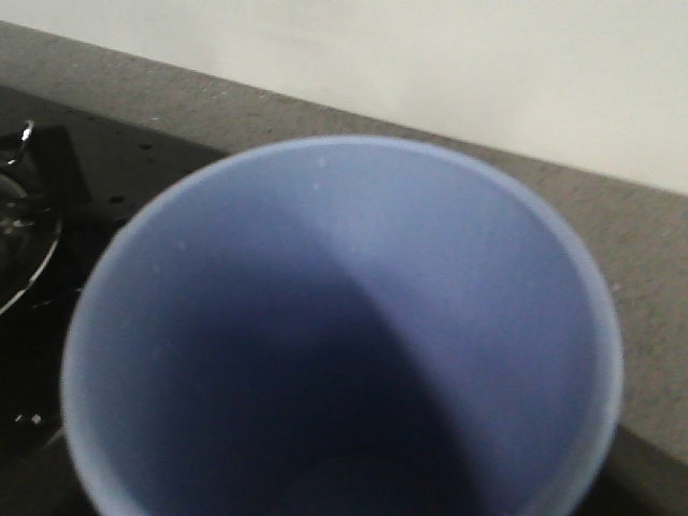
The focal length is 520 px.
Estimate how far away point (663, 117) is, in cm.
34.6
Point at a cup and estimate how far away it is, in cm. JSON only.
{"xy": [344, 324], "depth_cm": 13.8}
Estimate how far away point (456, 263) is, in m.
0.122
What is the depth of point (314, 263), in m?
0.127
